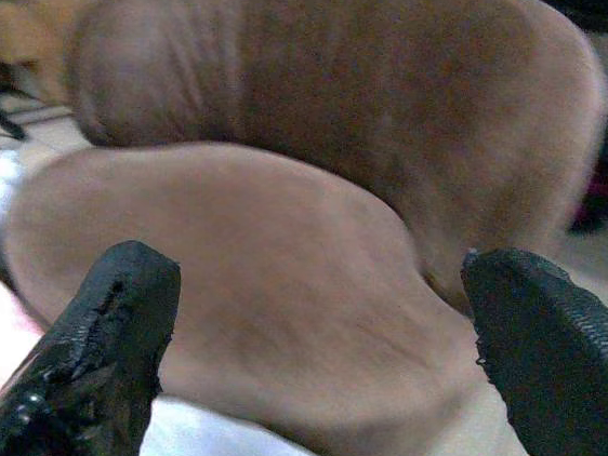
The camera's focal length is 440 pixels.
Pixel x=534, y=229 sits 0.474m from the camera.
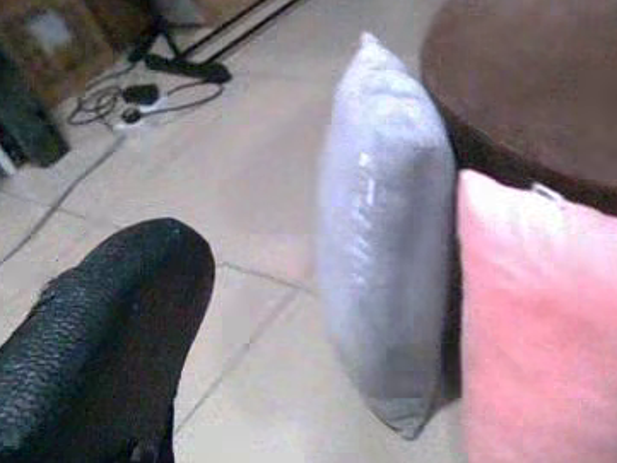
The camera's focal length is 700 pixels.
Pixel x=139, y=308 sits 0.077m from the camera.
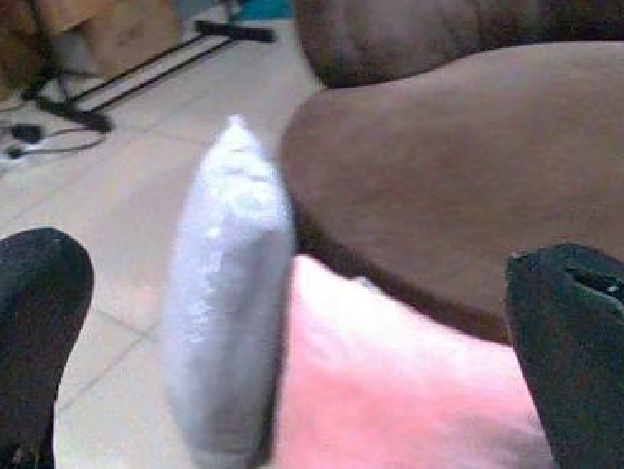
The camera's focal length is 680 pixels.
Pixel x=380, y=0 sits 0.859m from the camera.
